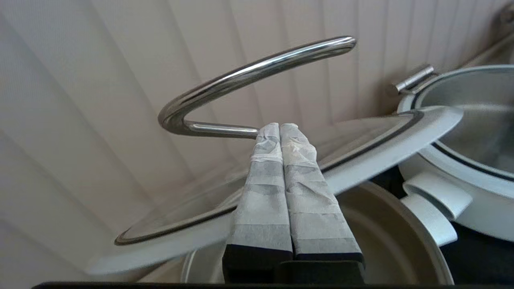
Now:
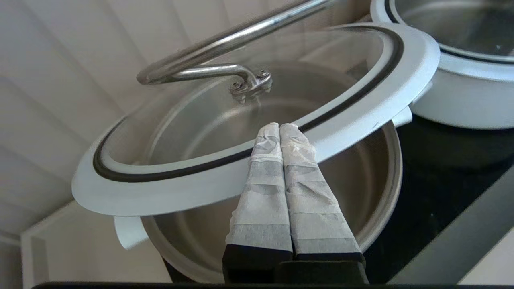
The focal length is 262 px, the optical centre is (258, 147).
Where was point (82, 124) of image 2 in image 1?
[116, 218]
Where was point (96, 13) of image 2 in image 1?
[147, 125]
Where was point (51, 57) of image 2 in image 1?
[101, 162]
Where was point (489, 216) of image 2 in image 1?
out of view
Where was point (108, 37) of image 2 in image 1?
[154, 143]
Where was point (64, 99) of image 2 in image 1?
[105, 197]
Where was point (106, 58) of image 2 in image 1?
[149, 160]
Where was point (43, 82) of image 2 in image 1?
[89, 183]
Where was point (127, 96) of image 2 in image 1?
[161, 192]
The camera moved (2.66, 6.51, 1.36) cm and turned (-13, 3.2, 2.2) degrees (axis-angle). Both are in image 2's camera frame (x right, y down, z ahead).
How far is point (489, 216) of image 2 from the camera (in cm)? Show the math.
In image 1: out of view, so can't triangulate
Depth ≈ 33.6 cm
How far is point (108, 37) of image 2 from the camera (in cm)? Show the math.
In image 1: (154, 143)
Lens distortion: small
Without the rotation = (154, 143) rotated by (13, -3.2, -2.2) degrees = (132, 86)
Disparity in y = 86 − 37 = 49 px
Pixels from centre = 86 − 147 = -61 px
Depth = (focal length × move down − pixels from centre × move ahead) ÷ disparity = (262 × 6.51 − (-61) × 1.36) ÷ 49 = (1705.62 − (-82.96)) ÷ 49 = 1788.58 ÷ 49 = 36.5 cm
